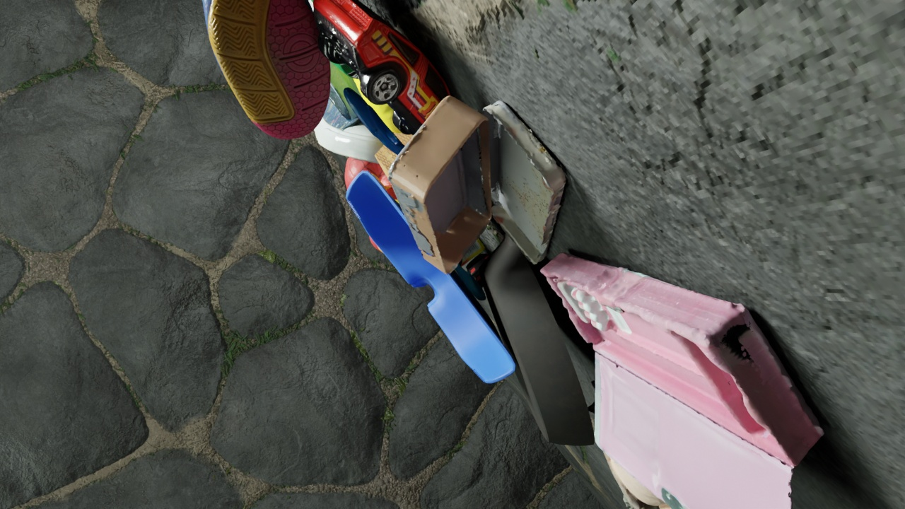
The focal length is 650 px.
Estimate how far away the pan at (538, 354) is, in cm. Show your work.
Opposite edges: (506, 236), (583, 446)
Physical size ≈ 25.6 cm
Apparent size = sqrt((583 - 506)^2 + (446 - 236)^2) = 224 px
Distance from the camera = focal length * physical size / apparent size = 650 * 25.6 / 224 = 74.3 cm
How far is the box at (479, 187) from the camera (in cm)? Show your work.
Opposite edges: (388, 175), (565, 175)
Physical size ≈ 13.9 cm
Apparent size = 565 - 388 = 177 px
Distance from the camera = focal length * physical size / apparent size = 650 * 13.9 / 177 = 51.0 cm
